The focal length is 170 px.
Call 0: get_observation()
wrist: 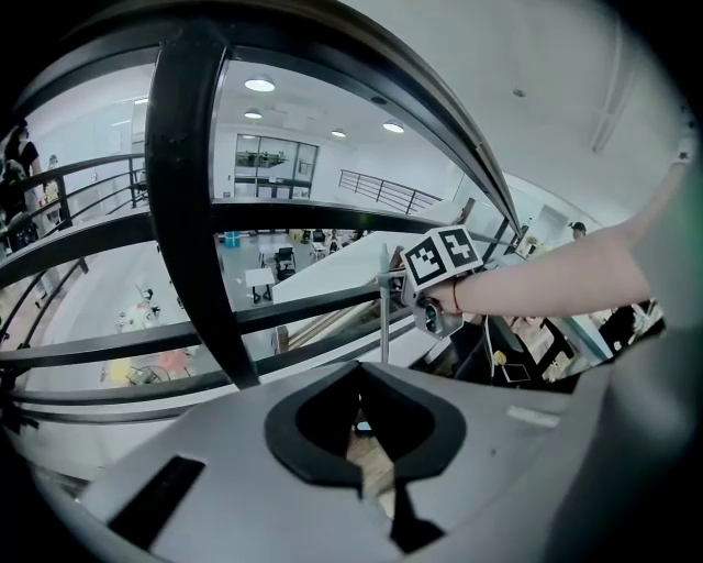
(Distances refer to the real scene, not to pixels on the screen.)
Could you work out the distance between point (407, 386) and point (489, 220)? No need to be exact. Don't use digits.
four hundred ninety-two centimetres
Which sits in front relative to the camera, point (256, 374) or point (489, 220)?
point (256, 374)
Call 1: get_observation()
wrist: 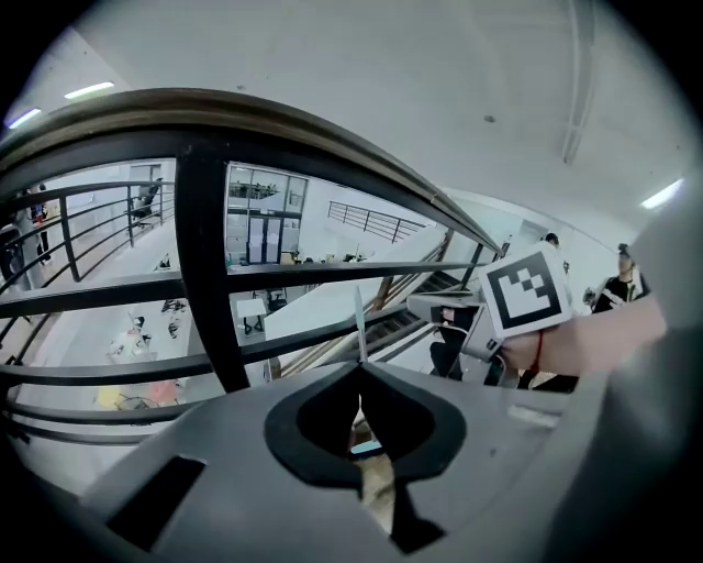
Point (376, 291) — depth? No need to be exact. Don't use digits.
two hundred ninety-five centimetres
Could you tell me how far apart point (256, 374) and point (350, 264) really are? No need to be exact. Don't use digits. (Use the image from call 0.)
two hundred eleven centimetres
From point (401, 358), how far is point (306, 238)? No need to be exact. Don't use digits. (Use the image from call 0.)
five hundred ninety-seven centimetres
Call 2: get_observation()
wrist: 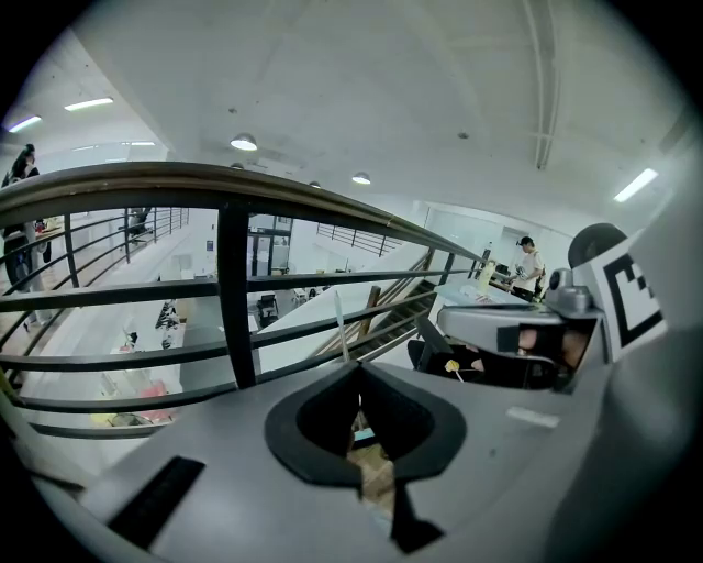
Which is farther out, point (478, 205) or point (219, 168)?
point (478, 205)
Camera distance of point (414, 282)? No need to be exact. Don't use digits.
three hundred eighty-two centimetres
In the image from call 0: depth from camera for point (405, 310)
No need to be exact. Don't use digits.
sixty-five centimetres
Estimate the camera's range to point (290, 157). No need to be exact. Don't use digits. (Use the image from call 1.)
seventeen centimetres
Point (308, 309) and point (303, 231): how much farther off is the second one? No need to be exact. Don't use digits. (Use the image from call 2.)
four hundred ten centimetres
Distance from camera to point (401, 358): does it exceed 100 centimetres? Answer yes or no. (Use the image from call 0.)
no
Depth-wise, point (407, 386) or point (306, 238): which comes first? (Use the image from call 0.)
point (407, 386)
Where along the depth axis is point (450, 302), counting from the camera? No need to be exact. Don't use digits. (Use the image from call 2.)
eighty-three centimetres
